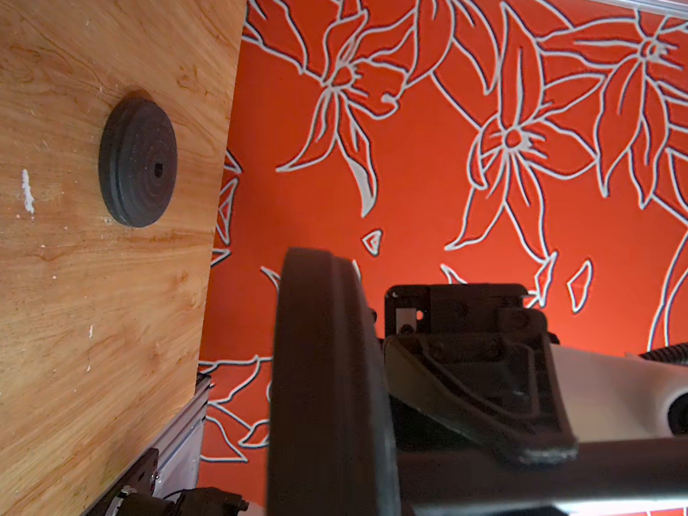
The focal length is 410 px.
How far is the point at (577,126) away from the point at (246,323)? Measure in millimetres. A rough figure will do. 652 millimetres
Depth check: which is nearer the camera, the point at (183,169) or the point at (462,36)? the point at (183,169)
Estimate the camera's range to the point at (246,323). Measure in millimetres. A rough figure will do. 758 millimetres
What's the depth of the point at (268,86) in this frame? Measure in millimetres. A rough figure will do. 727 millimetres
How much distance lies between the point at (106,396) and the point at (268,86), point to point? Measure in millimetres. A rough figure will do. 525 millimetres
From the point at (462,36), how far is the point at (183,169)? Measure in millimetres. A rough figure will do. 497 millimetres
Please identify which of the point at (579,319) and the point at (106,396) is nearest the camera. the point at (106,396)
